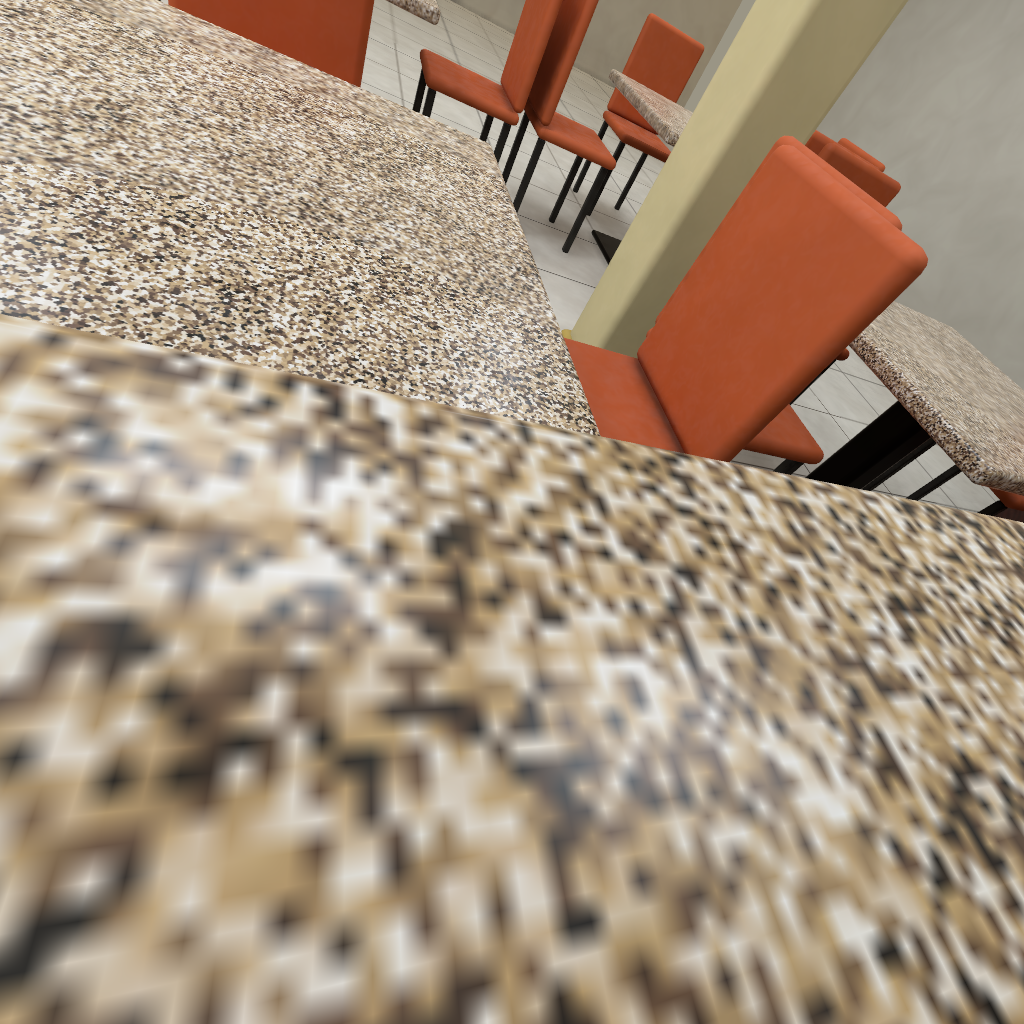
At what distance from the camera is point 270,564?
0.126 meters

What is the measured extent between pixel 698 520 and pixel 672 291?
187.3 centimetres

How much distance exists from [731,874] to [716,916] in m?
0.011

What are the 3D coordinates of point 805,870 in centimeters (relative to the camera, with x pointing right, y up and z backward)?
(7.4, -9.1, -13.2)

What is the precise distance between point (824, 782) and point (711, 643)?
0.048 meters

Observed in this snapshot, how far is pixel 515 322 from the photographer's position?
26.97 inches

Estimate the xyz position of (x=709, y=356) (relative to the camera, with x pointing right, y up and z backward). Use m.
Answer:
(0.404, 0.318, -1.070)

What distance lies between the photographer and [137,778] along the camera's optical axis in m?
0.092

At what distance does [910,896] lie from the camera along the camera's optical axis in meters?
0.140

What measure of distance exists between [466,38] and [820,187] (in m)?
6.649

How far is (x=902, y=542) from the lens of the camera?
26.6cm

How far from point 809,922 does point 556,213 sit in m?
3.534

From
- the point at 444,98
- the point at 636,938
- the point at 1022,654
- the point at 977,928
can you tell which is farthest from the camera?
the point at 444,98

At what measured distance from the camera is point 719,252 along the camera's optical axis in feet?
3.536

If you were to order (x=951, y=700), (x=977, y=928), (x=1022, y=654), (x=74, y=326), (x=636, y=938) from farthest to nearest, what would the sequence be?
(x=74, y=326), (x=1022, y=654), (x=951, y=700), (x=977, y=928), (x=636, y=938)

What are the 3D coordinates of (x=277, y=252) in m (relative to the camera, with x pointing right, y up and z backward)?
(-0.255, 0.282, -0.570)

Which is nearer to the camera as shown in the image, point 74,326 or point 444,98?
point 74,326

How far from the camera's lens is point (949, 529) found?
30.0 cm

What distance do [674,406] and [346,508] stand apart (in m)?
1.108

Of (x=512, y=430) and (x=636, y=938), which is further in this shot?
(x=512, y=430)

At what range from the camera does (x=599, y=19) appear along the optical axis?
23.474 feet

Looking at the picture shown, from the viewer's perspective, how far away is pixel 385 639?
0.126 meters

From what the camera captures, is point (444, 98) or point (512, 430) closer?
point (512, 430)
